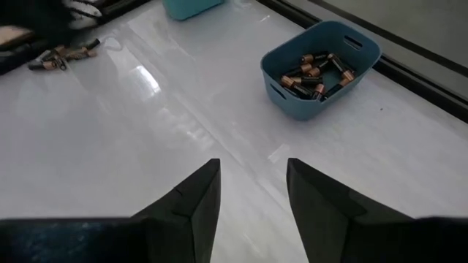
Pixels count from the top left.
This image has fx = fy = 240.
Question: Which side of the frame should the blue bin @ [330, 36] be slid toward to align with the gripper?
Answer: left

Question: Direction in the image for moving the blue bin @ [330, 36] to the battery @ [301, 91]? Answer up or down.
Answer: down

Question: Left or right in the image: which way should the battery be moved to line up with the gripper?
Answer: left

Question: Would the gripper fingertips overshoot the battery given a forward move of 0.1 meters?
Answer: No

